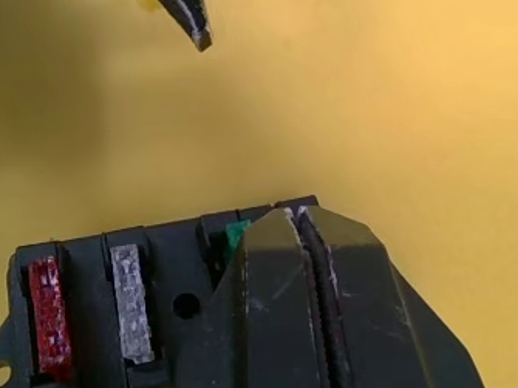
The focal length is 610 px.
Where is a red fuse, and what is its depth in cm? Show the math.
Pixel: (44, 271)
Endpoints: (43, 259), (57, 379)
Size in pixels = sqrt((57 - 43)**2 + (379 - 259)**2) = 121 px
Actual size ~ 2.2 cm
Depth = focal length * actual size / size in pixels = 610 * 2.2 / 121 = 11.1 cm
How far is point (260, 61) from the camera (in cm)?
15.7
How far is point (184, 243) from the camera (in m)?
0.124
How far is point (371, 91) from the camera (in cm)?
14.9
